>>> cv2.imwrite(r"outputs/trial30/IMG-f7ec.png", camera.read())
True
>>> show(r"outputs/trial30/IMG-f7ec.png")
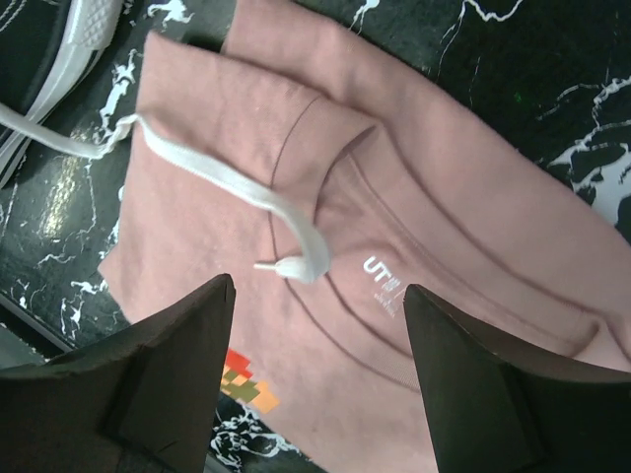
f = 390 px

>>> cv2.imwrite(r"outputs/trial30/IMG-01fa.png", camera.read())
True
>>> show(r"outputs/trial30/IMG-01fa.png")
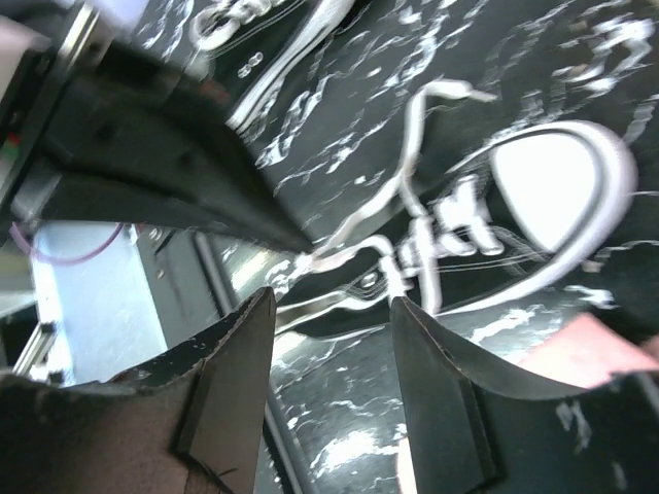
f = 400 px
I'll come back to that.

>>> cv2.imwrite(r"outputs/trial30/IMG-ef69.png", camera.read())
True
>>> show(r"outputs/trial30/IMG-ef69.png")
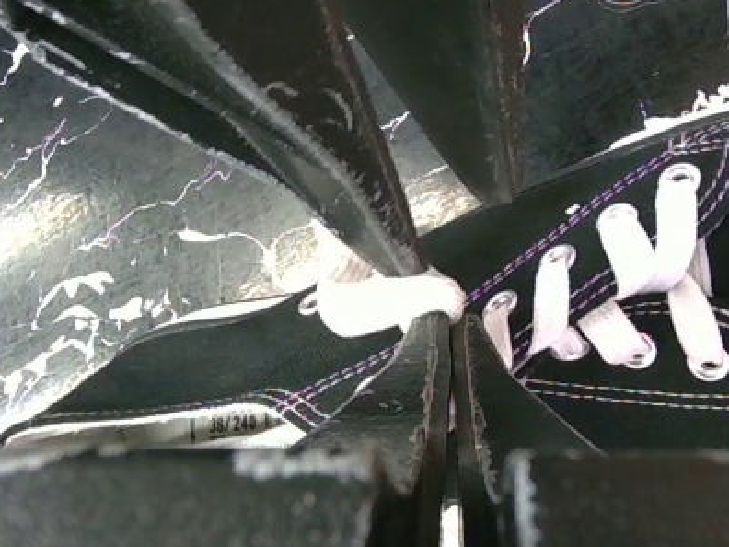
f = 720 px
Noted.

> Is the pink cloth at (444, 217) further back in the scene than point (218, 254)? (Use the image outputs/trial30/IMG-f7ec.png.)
no
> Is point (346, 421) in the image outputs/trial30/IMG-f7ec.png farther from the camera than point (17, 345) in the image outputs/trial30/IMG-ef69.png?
no
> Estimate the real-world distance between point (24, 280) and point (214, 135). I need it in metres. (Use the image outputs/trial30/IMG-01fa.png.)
about 2.917 meters
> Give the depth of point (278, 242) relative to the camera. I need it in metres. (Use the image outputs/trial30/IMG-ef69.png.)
about 0.251 meters
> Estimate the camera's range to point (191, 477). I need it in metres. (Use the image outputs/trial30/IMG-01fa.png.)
about 0.072 meters
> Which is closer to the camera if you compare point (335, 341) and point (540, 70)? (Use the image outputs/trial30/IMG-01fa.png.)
point (540, 70)
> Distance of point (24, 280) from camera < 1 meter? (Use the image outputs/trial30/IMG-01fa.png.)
no
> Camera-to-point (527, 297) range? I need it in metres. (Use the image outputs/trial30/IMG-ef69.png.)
about 0.155 meters
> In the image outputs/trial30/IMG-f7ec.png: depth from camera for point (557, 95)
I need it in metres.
about 0.150 meters
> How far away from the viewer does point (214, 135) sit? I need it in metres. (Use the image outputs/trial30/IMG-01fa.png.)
about 0.191 meters
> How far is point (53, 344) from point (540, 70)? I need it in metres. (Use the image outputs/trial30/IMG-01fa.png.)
about 0.959 meters
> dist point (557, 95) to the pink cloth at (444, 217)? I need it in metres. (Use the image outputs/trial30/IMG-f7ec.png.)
about 0.065 meters
